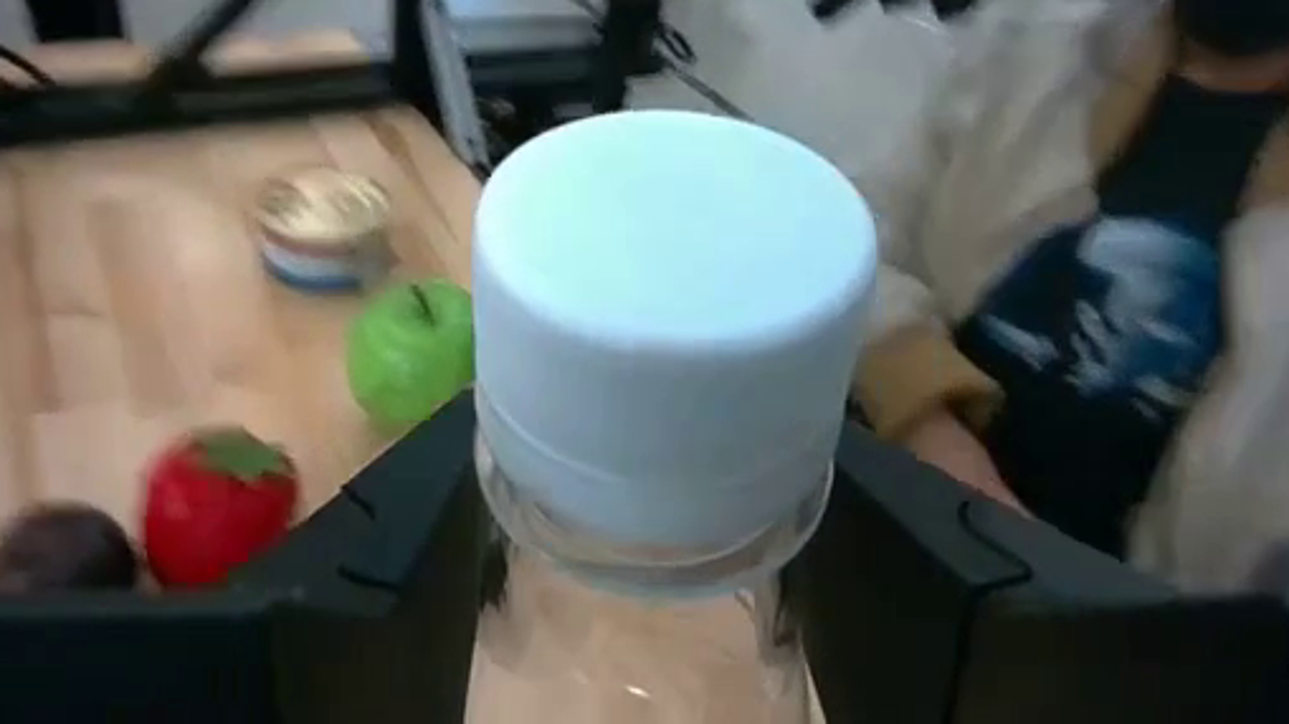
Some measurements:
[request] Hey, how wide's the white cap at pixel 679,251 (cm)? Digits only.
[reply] 3.2
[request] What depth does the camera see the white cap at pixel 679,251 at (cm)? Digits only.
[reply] 6.8
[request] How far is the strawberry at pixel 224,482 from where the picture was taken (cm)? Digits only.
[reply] 32.3
